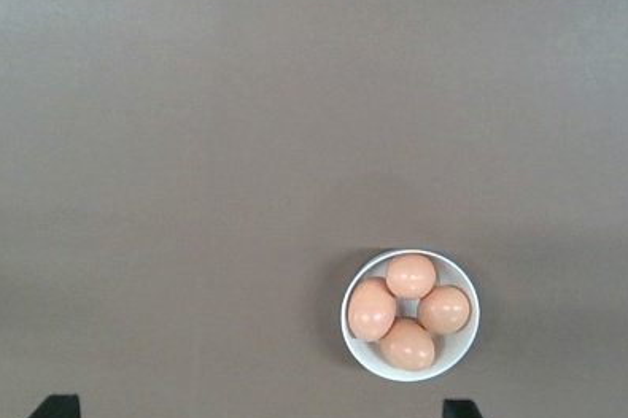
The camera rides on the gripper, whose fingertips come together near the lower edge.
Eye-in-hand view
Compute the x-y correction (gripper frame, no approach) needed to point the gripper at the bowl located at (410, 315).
107 millimeters right, 98 millimeters down
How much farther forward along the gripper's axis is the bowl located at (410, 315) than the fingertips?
375 millimeters
